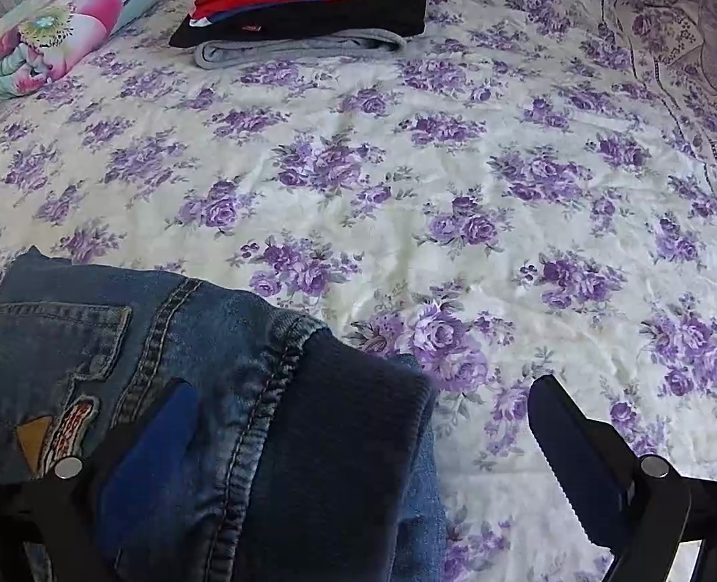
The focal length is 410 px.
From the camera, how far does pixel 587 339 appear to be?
7.50 inches

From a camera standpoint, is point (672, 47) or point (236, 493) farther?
point (672, 47)

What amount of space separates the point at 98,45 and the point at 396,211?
0.576 metres

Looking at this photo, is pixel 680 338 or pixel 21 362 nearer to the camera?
pixel 21 362

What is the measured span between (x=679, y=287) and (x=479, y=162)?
0.168 meters

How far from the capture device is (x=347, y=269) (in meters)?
0.227

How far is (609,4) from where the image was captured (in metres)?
0.399

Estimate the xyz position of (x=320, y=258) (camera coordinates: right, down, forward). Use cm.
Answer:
(-2.1, -1.8, 23.1)

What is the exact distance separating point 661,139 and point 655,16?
307mm

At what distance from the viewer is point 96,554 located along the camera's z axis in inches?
1.80

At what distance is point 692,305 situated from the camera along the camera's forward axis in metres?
0.197

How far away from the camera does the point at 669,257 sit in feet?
0.723

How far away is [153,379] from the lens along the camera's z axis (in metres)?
0.117

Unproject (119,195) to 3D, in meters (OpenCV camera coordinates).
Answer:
(-0.183, -0.070, 0.270)

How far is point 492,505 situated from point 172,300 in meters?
0.149

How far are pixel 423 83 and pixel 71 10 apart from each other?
1.713 feet

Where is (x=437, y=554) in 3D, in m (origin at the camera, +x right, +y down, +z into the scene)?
(0.029, 0.099, 0.130)

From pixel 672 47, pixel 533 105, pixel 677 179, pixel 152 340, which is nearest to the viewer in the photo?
pixel 152 340

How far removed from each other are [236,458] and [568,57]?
53.1 centimetres

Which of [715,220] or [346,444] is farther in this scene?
[715,220]

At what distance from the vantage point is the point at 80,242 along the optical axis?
246 mm

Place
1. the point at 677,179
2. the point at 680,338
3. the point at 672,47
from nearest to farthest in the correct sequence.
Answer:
the point at 680,338 → the point at 677,179 → the point at 672,47

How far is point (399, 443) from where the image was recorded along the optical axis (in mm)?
110
